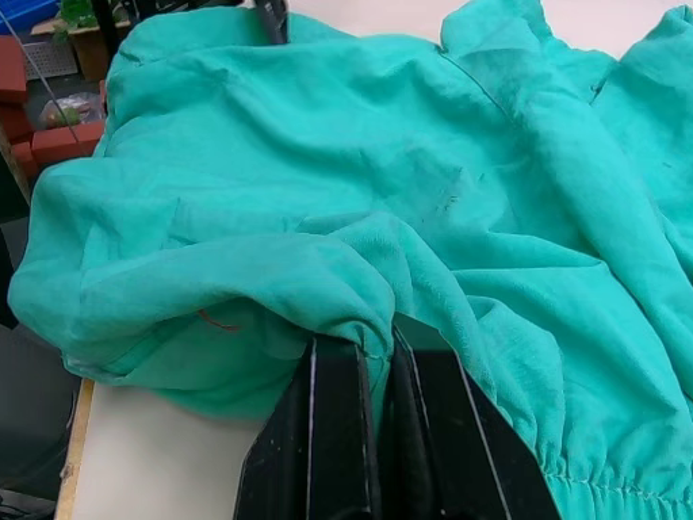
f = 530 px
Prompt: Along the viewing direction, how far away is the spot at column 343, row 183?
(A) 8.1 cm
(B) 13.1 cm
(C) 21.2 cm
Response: (C)

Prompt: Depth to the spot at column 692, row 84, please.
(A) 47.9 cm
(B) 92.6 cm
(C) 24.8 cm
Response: (C)

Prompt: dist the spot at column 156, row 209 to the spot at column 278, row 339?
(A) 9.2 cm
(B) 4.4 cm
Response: (A)

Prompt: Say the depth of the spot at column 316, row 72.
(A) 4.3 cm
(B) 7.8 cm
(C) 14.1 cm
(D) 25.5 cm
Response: (D)

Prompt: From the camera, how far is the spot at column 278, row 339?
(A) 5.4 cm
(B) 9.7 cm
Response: (B)

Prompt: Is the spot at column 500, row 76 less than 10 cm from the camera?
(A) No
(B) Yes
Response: (A)

